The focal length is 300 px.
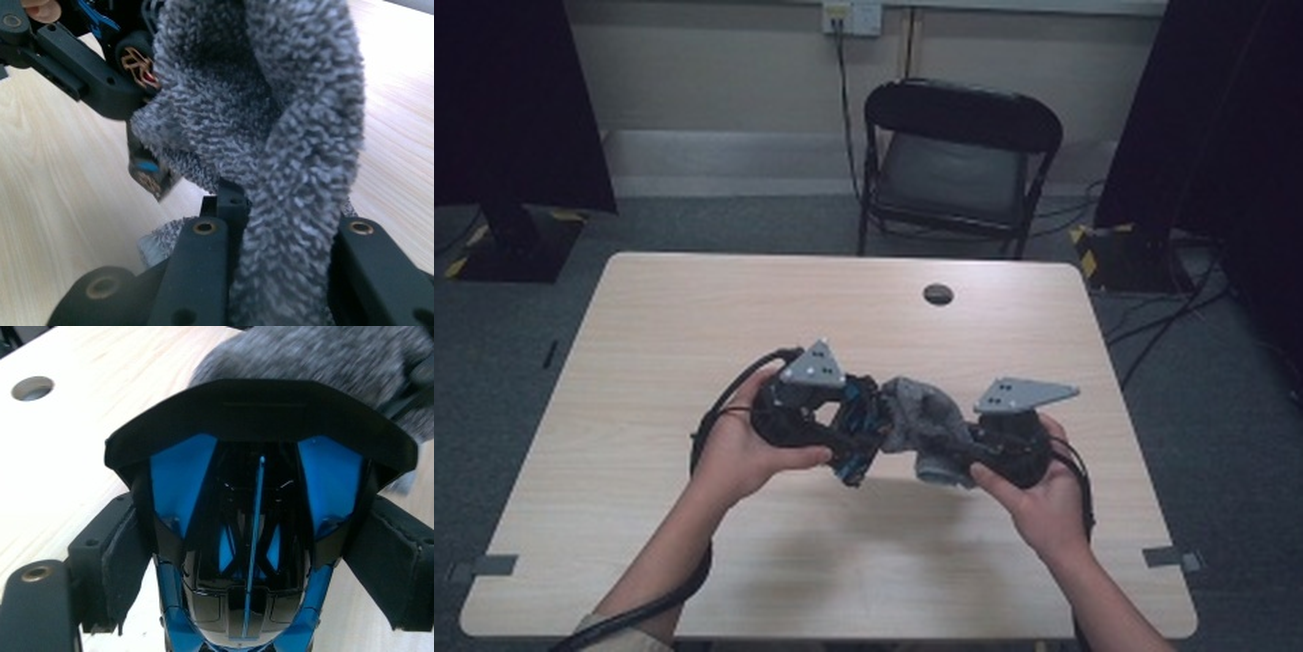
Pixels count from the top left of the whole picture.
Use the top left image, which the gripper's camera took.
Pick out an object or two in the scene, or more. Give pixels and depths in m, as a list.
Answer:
- grey terry cloth (270, 102): 0.089 m

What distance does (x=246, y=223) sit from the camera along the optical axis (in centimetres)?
8.1

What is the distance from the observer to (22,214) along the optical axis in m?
0.281

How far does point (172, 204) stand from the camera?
0.852 feet

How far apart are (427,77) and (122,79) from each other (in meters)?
0.343

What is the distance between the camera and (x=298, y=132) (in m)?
0.067

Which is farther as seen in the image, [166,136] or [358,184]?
[358,184]

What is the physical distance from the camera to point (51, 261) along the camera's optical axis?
24.3cm

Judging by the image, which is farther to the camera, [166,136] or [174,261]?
[166,136]

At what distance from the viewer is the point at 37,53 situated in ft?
0.382

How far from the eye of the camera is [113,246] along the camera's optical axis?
9.56 inches

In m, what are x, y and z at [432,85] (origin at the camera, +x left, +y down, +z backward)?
(-0.234, -0.084, -0.303)

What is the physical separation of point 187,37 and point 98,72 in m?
0.045

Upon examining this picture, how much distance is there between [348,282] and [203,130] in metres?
0.056

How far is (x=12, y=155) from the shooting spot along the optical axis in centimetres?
33.6

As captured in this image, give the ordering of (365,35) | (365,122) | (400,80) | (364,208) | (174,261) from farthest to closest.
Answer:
(365,35), (400,80), (365,122), (364,208), (174,261)

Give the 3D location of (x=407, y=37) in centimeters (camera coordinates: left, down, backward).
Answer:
(-25.1, -16.5, -36.8)

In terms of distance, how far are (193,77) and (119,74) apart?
4.5 cm
